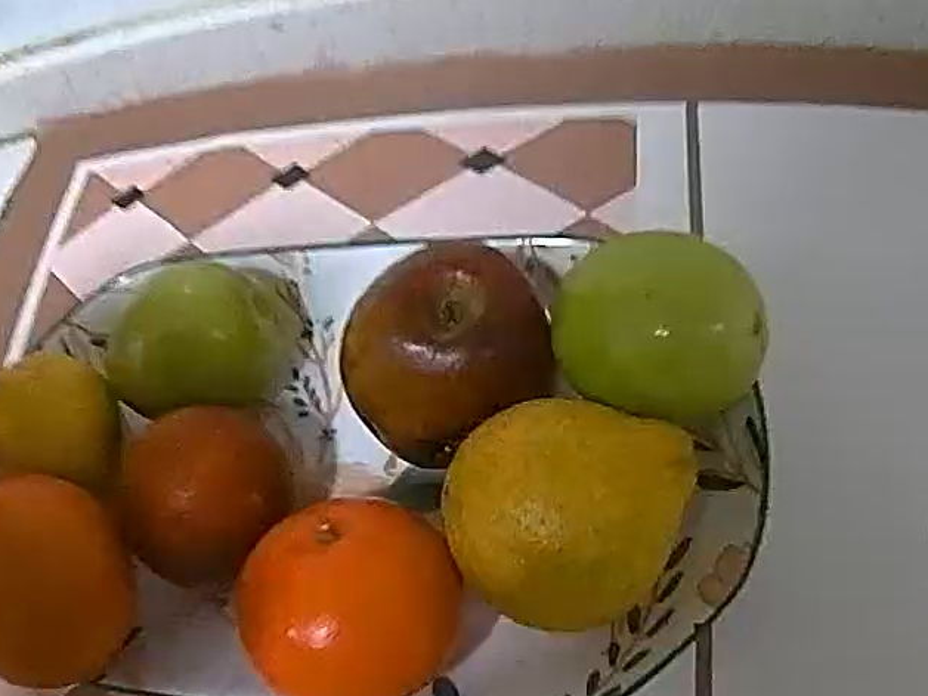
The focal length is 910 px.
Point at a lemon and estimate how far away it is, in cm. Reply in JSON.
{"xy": [565, 498], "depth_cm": 21.8}
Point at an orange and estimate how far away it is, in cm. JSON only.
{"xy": [352, 591], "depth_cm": 21.8}
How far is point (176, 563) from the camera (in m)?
0.243
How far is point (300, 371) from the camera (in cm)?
30.4
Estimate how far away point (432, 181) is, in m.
0.343
